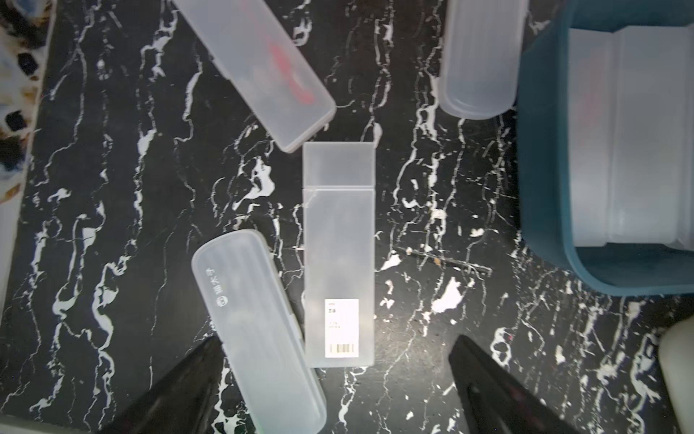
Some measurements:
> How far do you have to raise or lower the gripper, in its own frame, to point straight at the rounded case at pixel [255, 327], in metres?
0.122 metres down
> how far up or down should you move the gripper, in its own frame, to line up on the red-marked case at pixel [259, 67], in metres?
0.098 metres up
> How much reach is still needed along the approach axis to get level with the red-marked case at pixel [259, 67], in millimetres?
~199 millimetres
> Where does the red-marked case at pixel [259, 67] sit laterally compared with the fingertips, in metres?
0.074 metres left
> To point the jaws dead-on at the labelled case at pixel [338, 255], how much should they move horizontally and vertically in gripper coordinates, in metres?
0.001 metres left, 0.055 metres down
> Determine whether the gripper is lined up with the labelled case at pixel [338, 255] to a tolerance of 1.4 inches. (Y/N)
N
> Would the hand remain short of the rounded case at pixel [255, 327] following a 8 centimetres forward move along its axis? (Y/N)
Y
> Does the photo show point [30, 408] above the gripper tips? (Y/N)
N
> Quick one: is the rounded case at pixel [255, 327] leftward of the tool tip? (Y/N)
Y
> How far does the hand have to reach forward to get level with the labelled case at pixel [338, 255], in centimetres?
~13.3 centimetres
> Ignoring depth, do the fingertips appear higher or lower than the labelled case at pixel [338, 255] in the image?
lower
